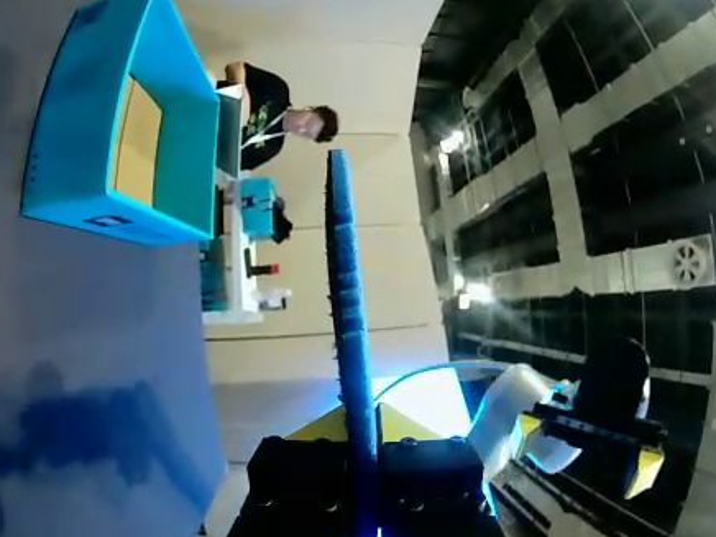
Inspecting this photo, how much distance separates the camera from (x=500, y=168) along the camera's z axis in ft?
15.362

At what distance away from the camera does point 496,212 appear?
16.210ft

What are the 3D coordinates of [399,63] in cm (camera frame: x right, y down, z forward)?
(29.8, -151.0, 222.4)

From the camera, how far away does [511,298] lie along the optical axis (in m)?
4.817

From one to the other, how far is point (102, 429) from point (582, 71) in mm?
4623

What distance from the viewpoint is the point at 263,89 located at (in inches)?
63.37

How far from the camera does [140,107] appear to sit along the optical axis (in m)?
0.505

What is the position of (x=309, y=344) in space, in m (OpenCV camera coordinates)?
(-0.306, 0.475, 2.139)

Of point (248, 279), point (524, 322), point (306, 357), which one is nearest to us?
point (248, 279)

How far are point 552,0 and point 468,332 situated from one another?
17.763 ft

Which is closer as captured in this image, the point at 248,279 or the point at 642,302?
the point at 248,279

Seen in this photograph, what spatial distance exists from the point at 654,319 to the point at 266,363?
3.690 meters

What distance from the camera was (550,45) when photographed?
3.211 meters

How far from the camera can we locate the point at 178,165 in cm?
61.1

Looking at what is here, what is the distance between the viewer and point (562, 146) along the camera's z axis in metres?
3.498

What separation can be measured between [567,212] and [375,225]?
8.855 ft

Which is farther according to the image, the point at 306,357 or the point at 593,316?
the point at 593,316
